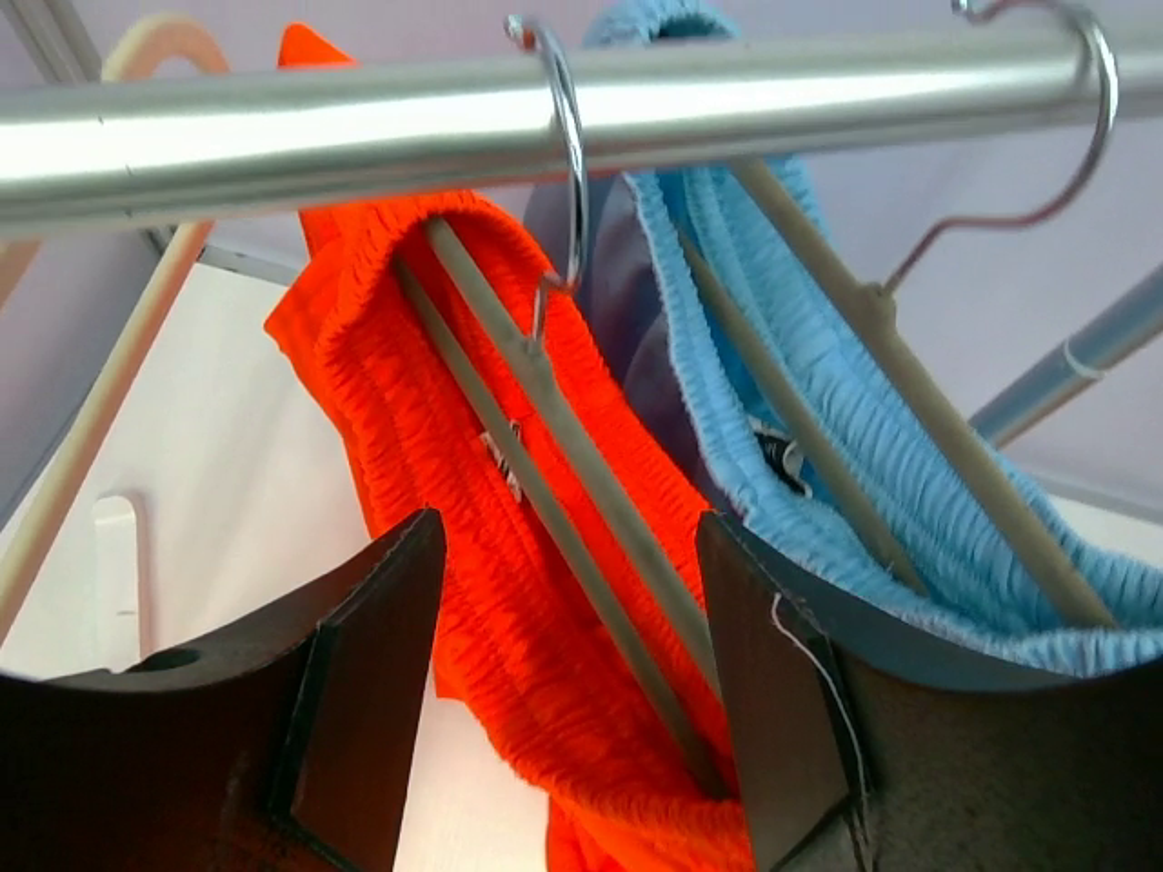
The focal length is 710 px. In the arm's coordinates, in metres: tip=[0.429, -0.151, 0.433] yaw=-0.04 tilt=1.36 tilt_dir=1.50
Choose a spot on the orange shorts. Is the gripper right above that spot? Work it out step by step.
Orange shorts: at (487, 618)
Spot straight below the gripper: (537, 638)
Error right in the image ≈ -0.017 m
Error up in the image ≈ 0.006 m
Image right, in the arm's axes = (cos(yaw), sin(yaw)) = (cos(-0.04), sin(-0.04)) = (0.999, -0.040)
Image up, in the arm's axes = (-sin(yaw), cos(yaw)) = (0.040, 0.999)
Move = error right × image right + error up × image up = -0.017 × (0.999, -0.040) + 0.006 × (0.040, 0.999) = (-0.017, 0.007) m
Goal = tip + move = (0.429, -0.151) + (-0.017, 0.007) = (0.412, -0.144) m
Length of the move = √((-0.017)² + 0.007²) = 0.018 m
Lined up (within 0.02 m)? 0.018 < 0.02, so yes
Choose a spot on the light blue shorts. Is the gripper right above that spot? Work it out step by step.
Light blue shorts: at (836, 400)
Spot straight below the gripper: (537, 638)
Error right in the image ≈ 0.104 m
Error up in the image ≈ 0.083 m
Image right, in the arm's axes = (cos(yaw), sin(yaw)) = (cos(-0.04), sin(-0.04)) = (0.999, -0.040)
Image up, in the arm's axes = (-sin(yaw), cos(yaw)) = (0.040, 0.999)
Move = error right × image right + error up × image up = 0.104 × (0.999, -0.040) + 0.083 × (0.040, 0.999) = (0.107, 0.079) m
Goal = tip + move = (0.429, -0.151) + (0.107, 0.079) = (0.536, -0.072) m
Length of the move = √(0.107² + 0.079²) = 0.133 m
Lined up (within 0.02 m)? 0.133 ≥ 0.02, so no
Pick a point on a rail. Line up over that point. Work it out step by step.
Rail: at (255, 137)
Spot straight below the gripper: (537, 638)
Error right in the image ≈ -0.055 m
Error up in the image ≈ 0.030 m
Image right, in the arm's axes = (cos(yaw), sin(yaw)) = (cos(-0.04), sin(-0.04)) = (0.999, -0.040)
Image up, in the arm's axes = (-sin(yaw), cos(yaw)) = (0.040, 0.999)
Move = error right × image right + error up × image up = -0.055 × (0.999, -0.040) + 0.030 × (0.040, 0.999) = (-0.054, 0.032) m
Goal = tip + move = (0.429, -0.151) + (-0.054, 0.032) = (0.375, -0.119) m
Length of the move = √((-0.054)² + 0.032²) = 0.063 m
Lined up to begin with (within 0.02 m)? 0.063 ≥ 0.02, so no
